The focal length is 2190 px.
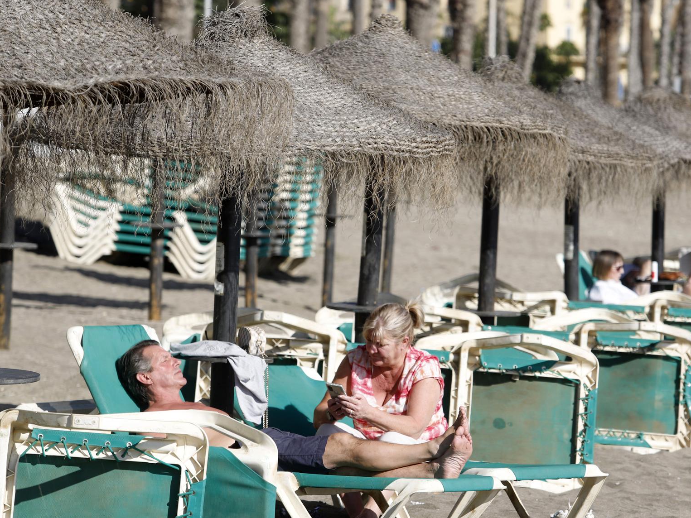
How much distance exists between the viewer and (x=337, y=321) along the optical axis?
1409 cm

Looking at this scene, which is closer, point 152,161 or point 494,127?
point 152,161

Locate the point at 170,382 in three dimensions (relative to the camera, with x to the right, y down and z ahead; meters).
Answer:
(-0.73, 0.51, 9.15)

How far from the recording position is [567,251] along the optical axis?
758 inches

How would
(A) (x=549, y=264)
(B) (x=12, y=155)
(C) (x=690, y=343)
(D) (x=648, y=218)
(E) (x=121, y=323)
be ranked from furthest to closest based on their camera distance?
(D) (x=648, y=218) > (A) (x=549, y=264) > (E) (x=121, y=323) > (C) (x=690, y=343) > (B) (x=12, y=155)

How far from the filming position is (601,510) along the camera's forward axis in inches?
429

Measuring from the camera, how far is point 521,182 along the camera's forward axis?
49.5 feet

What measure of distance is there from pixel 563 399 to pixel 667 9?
64.4m

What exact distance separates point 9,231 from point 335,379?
8870 mm

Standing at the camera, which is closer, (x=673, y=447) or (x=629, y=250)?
(x=673, y=447)

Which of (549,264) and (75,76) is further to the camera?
(549,264)

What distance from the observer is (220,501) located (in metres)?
7.52

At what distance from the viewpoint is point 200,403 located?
31.8 feet

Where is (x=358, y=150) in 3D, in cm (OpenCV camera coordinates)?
(6, -54, 1085)

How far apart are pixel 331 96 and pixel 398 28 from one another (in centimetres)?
373

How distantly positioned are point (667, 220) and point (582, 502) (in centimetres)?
4764

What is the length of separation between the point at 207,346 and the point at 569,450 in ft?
7.02

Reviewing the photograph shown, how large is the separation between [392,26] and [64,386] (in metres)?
3.77

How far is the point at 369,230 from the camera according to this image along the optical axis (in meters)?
14.4

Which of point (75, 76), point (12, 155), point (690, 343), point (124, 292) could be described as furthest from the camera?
point (124, 292)

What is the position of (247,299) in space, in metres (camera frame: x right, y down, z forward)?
(-1.15, 0.47, 25.60)

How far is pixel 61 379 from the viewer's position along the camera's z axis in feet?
55.3

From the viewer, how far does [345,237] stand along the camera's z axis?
146ft
